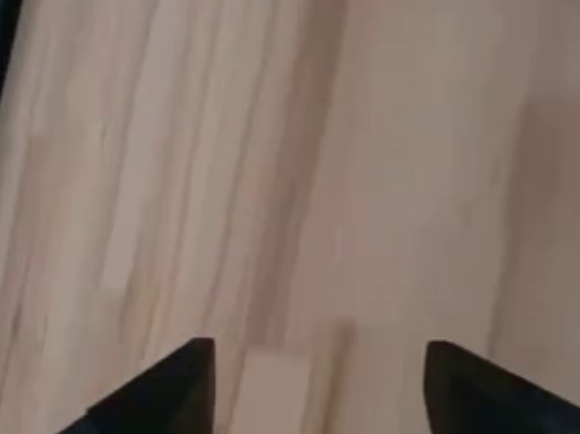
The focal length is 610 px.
<question>Is the spot at pixel (38, 340) nearer the camera than the spot at pixel (276, 312), or is it the reverse? Reply in plain English.</question>
<answer>Of the spot at pixel (38, 340) and the spot at pixel (276, 312), the one in front from the camera's view is the spot at pixel (276, 312).</answer>
<question>The spot at pixel (567, 336) vs the spot at pixel (138, 351), which is nearer the lens? Reply in plain English.</question>
<answer>Between the spot at pixel (138, 351) and the spot at pixel (567, 336), the nearer to the camera turns out to be the spot at pixel (567, 336).</answer>
<question>Tell me how far into the scene the spot at pixel (204, 336) sits, measured from the camera. Answer in millimeters. Reply in plain English.</question>
<answer>The distance from the camera to the spot at pixel (204, 336) is 392 millimeters.</answer>
<question>At what distance from the camera does the spot at pixel (40, 206) appear in millimeters? Reply in plain English.</question>
<answer>The depth of the spot at pixel (40, 206) is 463 millimeters.</answer>
<question>Quick one: depth of the spot at pixel (441, 116) in millimeters? Reply in plain English.</question>
<answer>From where the picture was taken, the spot at pixel (441, 116) is about 364 millimeters away.</answer>
